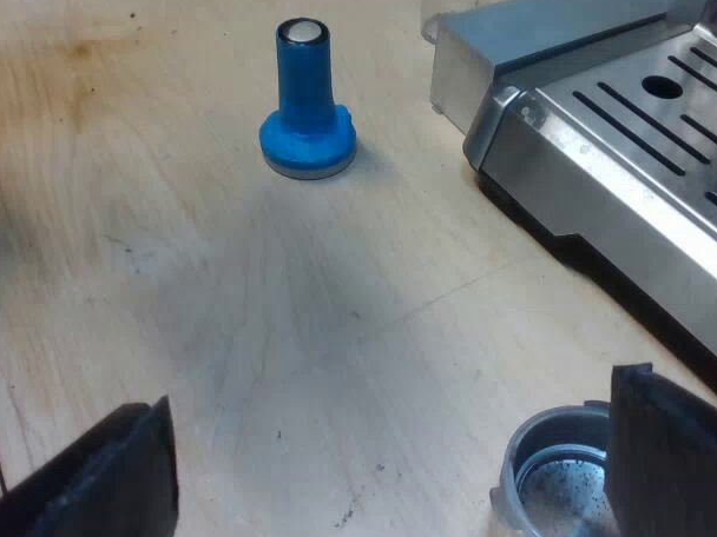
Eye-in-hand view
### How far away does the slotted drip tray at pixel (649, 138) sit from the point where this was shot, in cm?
around 31.2 centimeters

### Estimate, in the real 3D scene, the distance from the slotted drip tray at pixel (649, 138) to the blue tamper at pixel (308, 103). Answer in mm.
around 158 millimeters

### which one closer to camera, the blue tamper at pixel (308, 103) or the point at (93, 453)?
the point at (93, 453)

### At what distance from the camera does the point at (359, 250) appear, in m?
around 0.342 meters

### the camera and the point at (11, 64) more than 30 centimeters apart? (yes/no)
yes

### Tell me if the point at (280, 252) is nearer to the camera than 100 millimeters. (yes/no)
no

